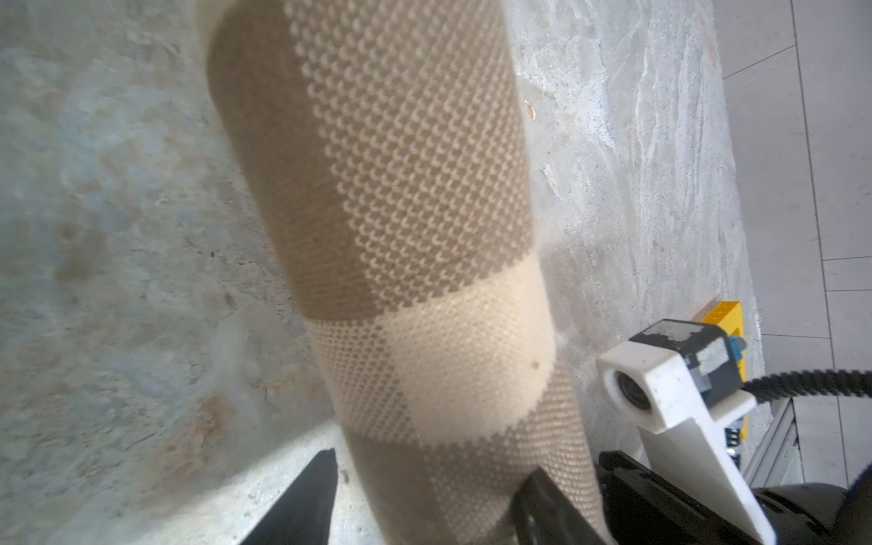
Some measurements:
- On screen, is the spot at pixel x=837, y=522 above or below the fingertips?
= below
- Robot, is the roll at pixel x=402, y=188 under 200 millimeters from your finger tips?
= yes
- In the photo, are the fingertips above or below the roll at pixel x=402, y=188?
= below
